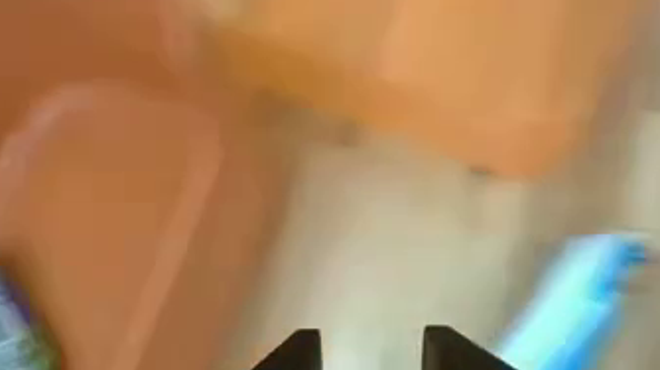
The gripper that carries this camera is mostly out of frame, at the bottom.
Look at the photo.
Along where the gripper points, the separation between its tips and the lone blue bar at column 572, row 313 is 3.2 inches.
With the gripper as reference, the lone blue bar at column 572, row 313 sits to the right.
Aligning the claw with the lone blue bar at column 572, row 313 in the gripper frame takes 2.7 inches to the right and 1.2 inches down.
